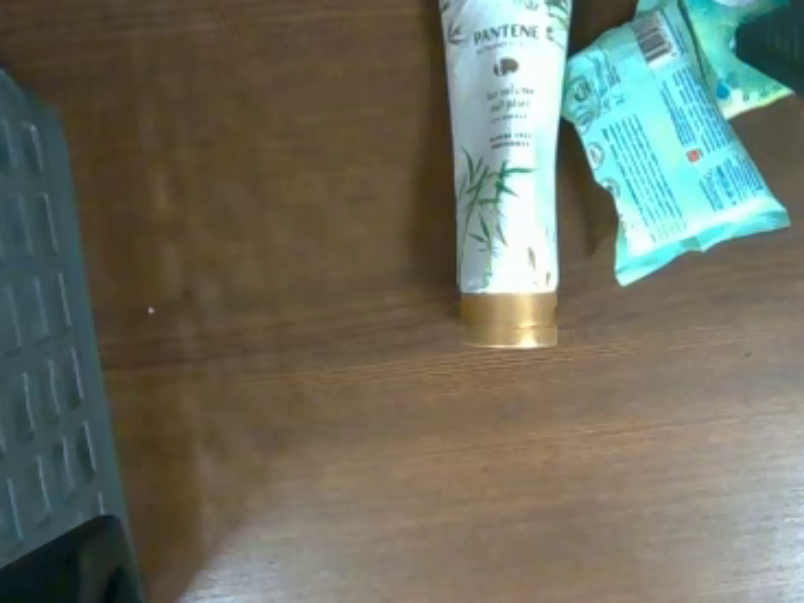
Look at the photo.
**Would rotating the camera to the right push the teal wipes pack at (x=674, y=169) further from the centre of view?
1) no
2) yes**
1)

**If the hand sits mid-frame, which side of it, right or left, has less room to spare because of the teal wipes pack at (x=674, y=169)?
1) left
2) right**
2)

